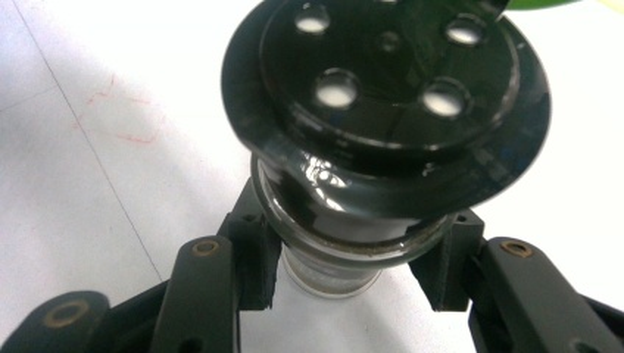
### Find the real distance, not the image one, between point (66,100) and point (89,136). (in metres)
I get 0.028 metres.

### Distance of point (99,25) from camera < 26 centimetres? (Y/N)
Y

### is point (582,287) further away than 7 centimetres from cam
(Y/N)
Y

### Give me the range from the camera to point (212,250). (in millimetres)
66 millimetres.

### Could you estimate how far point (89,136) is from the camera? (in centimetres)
Roughly 15.6 centimetres.

